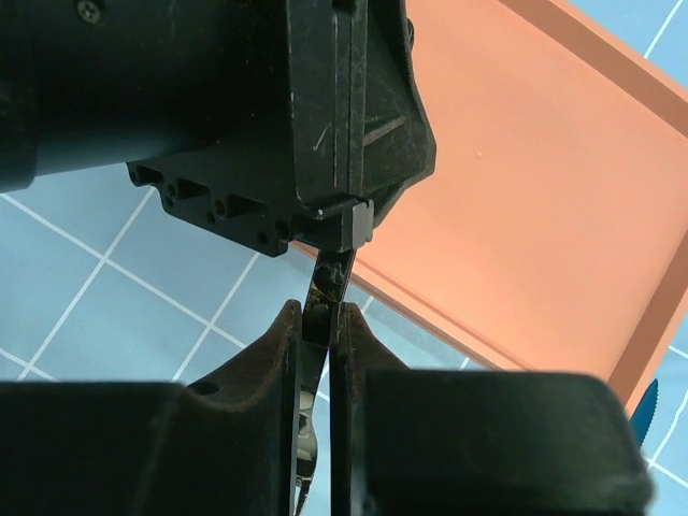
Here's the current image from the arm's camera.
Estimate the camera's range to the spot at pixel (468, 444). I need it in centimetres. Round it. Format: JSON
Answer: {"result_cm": 3}
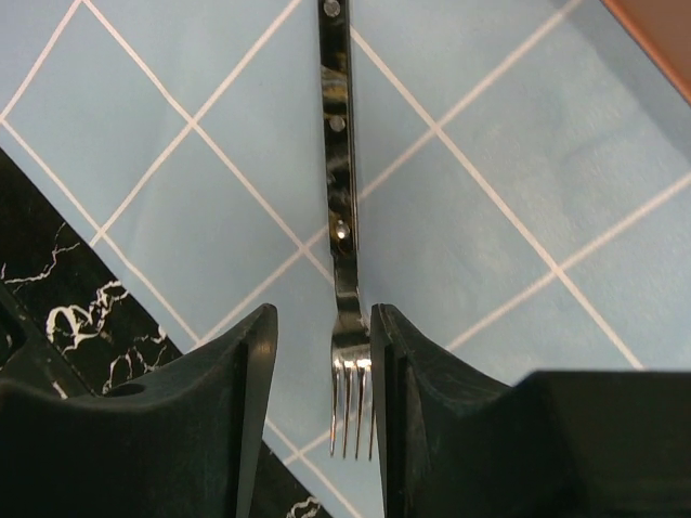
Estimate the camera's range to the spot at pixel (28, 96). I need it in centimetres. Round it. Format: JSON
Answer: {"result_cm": 22}
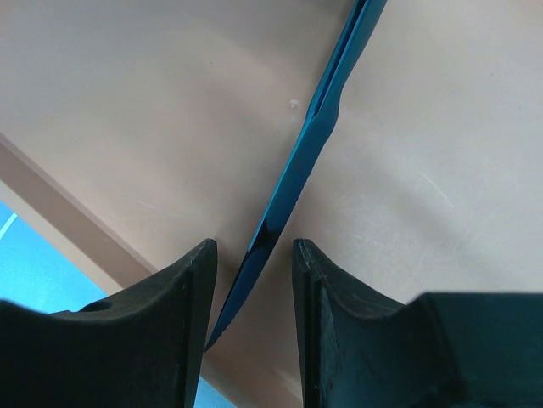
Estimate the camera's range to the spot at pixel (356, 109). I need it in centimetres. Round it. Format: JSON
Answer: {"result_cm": 15}
